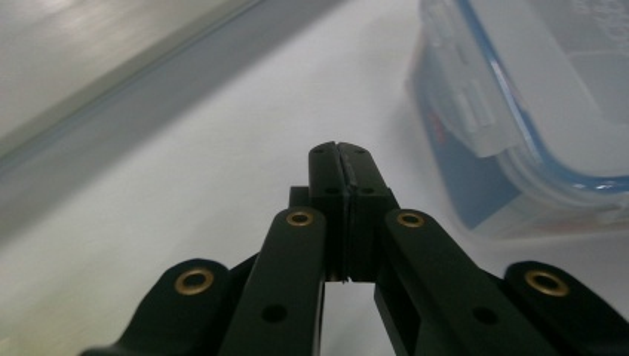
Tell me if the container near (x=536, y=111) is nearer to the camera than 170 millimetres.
Yes.
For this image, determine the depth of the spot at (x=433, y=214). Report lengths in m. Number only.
0.154
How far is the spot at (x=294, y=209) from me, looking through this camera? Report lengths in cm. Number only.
8.4
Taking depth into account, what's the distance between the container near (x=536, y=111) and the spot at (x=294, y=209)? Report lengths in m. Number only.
0.079
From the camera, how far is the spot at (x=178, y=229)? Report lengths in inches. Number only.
5.8
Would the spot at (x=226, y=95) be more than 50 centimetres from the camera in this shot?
No.
